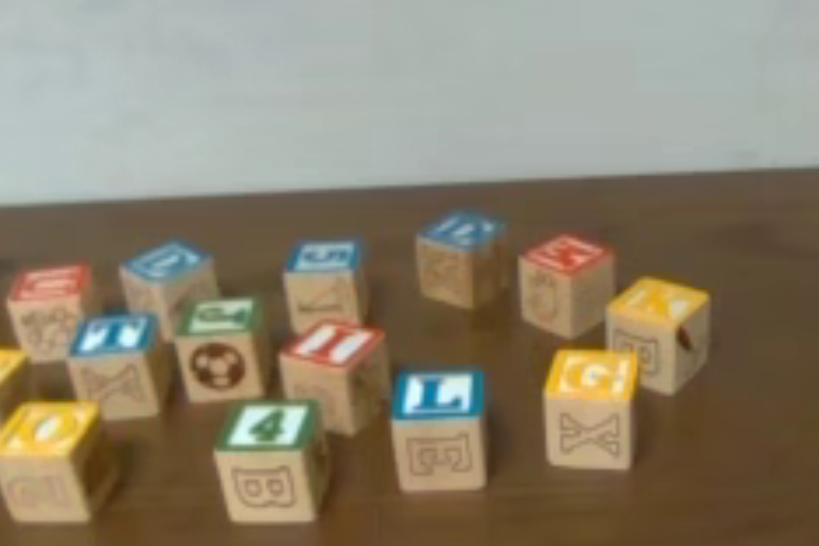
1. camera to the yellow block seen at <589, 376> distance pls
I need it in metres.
0.395 metres, roughly.
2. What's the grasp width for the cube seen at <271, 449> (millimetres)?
35 millimetres or so.
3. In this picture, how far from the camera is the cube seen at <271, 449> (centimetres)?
I'd say 37.2 centimetres.
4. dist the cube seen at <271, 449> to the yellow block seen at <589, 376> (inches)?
It comes to 4.4 inches.
